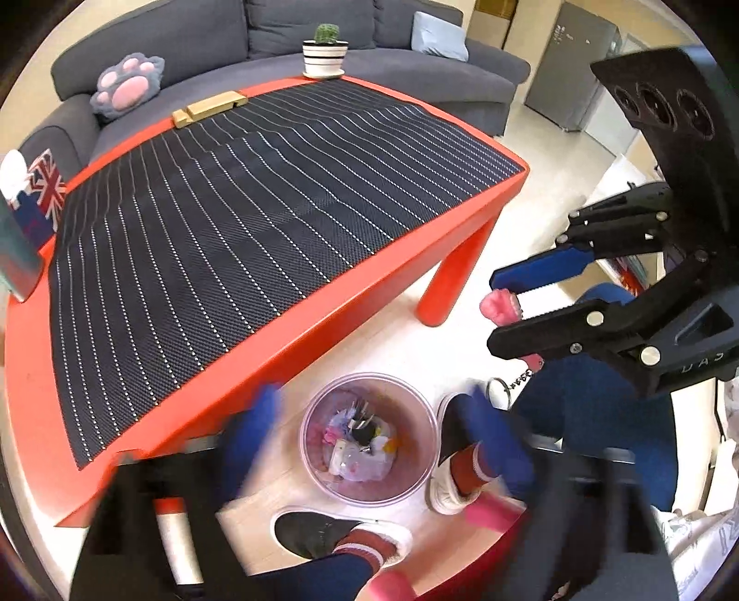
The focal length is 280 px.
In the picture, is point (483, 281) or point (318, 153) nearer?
point (318, 153)

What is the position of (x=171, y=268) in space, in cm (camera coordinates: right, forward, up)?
(-15.6, 17.9, 3.5)

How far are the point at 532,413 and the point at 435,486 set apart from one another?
29.3 centimetres

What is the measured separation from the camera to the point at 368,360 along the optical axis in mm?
665

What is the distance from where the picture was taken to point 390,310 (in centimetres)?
73.9

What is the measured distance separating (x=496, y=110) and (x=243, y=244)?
5.736 feet

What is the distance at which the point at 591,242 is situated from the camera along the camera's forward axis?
11.2 cm

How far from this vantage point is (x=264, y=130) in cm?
29.6

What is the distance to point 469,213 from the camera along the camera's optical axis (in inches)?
9.79

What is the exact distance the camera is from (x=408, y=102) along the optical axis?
394mm

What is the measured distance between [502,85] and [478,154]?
4.607 feet

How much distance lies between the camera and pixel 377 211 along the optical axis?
0.230m

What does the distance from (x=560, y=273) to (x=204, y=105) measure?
542 millimetres

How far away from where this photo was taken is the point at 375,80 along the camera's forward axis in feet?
2.284

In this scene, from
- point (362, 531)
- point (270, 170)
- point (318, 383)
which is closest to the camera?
point (270, 170)

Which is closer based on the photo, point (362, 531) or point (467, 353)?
point (362, 531)

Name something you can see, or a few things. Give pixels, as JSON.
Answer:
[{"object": "white band", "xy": [364, 547]}]

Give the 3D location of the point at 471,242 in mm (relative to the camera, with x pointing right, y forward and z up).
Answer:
(180, 486, 128)
